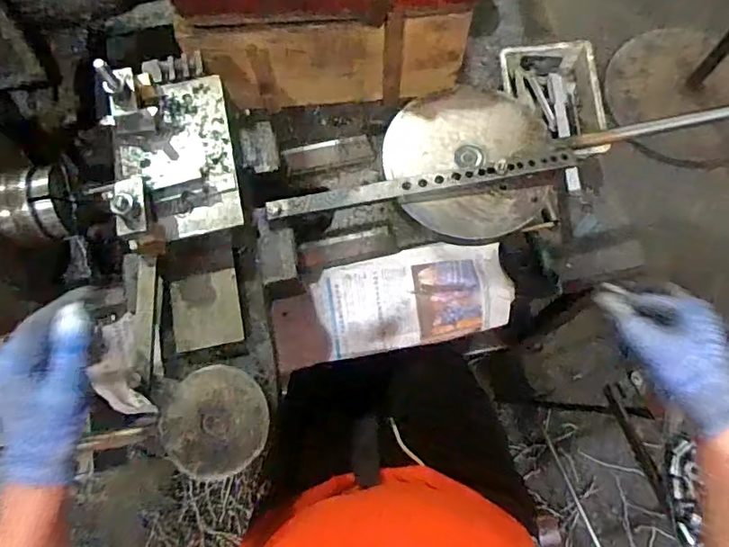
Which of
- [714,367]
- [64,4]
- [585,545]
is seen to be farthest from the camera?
[585,545]

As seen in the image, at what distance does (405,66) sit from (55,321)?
0.532 metres

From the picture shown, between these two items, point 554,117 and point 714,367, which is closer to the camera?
point 714,367

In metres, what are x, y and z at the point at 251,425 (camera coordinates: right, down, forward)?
(-0.102, 0.138, 0.483)

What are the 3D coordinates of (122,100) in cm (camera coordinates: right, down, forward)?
(-23.4, -16.8, 51.6)

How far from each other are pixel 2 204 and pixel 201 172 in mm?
173

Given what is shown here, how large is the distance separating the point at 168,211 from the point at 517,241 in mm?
429

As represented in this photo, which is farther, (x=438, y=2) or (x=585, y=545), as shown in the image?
(x=585, y=545)

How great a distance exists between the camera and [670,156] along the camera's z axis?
1518 mm

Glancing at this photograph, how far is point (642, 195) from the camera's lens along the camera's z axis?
5.150ft

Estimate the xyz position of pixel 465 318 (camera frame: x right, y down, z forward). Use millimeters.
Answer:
(129, 57, 677)

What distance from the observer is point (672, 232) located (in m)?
1.518

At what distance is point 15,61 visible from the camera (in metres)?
0.633

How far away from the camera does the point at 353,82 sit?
735 millimetres

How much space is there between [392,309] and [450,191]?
174 mm

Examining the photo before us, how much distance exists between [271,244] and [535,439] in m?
1.014

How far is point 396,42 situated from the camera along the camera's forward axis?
667mm

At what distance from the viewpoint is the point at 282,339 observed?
682mm

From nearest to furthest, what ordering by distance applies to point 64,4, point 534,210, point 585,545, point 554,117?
point 534,210, point 64,4, point 554,117, point 585,545

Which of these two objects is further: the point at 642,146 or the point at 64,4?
the point at 642,146

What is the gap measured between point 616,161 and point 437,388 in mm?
1228

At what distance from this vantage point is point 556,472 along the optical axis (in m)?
1.292

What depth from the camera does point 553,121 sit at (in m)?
0.730
